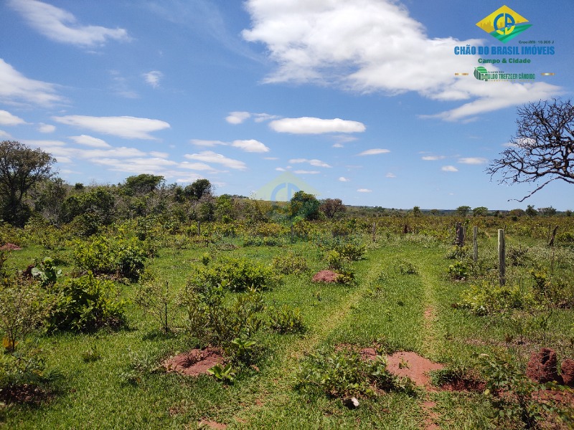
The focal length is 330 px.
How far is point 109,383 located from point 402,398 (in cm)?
581

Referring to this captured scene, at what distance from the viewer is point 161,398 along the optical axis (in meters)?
6.09

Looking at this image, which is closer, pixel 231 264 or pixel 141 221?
pixel 231 264

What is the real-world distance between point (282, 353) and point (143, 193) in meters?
55.2

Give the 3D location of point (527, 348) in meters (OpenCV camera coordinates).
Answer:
(5.83, 3.25, 7.93)

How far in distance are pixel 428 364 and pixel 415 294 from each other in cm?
634

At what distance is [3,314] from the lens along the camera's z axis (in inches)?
259

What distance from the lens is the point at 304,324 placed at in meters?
10.1

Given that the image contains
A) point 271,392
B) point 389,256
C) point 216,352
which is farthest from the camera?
point 389,256

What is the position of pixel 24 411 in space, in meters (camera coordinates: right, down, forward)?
(-4.33, 3.23, 5.37)

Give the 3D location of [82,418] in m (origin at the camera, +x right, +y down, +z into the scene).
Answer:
(-3.38, 3.38, 5.41)

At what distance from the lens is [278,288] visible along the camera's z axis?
571 inches

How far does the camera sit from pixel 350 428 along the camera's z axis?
18.0ft

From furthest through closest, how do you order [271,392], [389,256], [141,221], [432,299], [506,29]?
[141,221] > [389,256] > [506,29] > [432,299] > [271,392]

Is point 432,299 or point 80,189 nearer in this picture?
point 432,299

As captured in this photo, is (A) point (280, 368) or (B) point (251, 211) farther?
(B) point (251, 211)

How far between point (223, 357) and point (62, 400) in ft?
10.2

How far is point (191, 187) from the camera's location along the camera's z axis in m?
66.6

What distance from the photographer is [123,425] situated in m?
5.30

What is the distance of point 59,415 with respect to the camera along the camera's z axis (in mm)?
5430

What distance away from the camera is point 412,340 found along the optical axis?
8.99 m

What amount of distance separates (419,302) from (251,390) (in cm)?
849

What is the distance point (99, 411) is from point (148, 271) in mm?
9701
